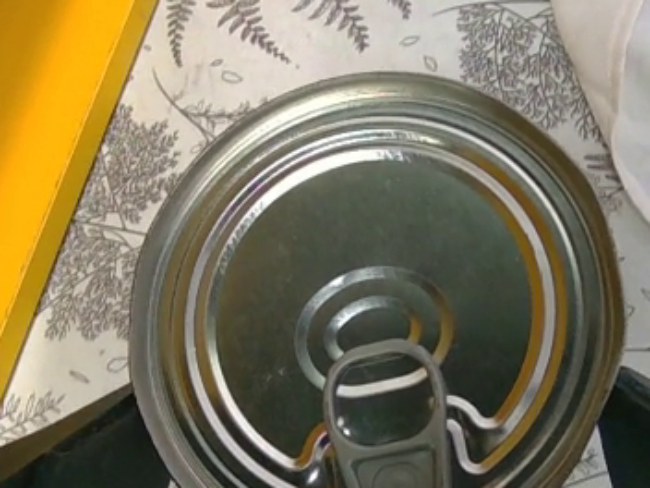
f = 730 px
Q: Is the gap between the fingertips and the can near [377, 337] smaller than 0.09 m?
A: Yes.
